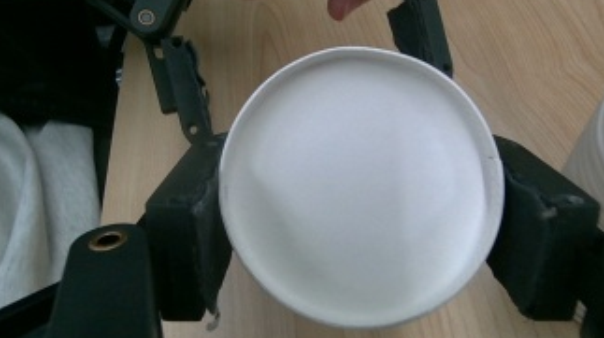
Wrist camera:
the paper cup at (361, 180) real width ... 54 mm
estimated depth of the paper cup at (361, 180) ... 81 mm
